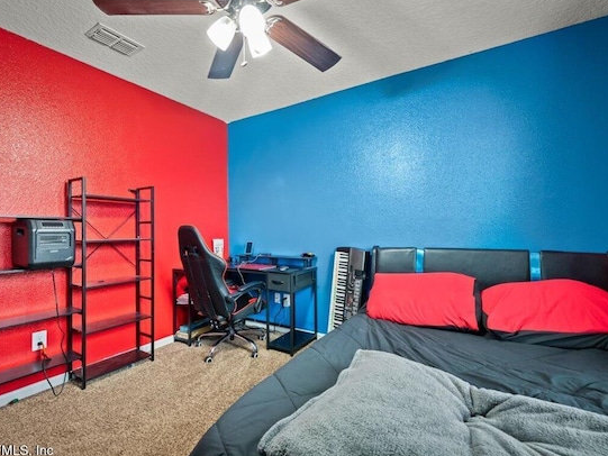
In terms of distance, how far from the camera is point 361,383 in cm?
85

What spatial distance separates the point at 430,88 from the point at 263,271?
2.29 metres

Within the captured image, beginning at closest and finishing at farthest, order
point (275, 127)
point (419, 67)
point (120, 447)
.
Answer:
1. point (120, 447)
2. point (419, 67)
3. point (275, 127)

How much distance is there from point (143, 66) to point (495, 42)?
9.48 ft

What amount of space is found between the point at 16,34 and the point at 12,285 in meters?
1.83

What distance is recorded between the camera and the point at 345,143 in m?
3.05

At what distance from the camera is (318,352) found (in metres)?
1.43

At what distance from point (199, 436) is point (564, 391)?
5.86 ft

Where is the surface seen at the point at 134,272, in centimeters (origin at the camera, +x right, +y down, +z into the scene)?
(-167, 44, 274)

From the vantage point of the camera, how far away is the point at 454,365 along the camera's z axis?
1400mm

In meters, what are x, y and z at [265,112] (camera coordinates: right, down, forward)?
(-0.48, -1.41, 3.55)

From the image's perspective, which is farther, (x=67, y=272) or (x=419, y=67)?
(x=419, y=67)

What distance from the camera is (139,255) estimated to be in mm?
2774

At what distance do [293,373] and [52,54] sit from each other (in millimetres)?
2940

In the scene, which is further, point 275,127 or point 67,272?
point 275,127

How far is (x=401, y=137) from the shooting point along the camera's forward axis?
9.12ft

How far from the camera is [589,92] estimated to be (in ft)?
7.11

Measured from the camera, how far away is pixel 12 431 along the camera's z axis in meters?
1.63

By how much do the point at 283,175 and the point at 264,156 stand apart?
37 centimetres

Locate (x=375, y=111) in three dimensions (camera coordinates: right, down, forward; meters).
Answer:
(0.69, -1.14, 2.90)

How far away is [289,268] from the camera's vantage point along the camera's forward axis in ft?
9.80

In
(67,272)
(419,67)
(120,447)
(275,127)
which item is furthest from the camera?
(275,127)

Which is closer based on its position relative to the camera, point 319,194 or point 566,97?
point 566,97
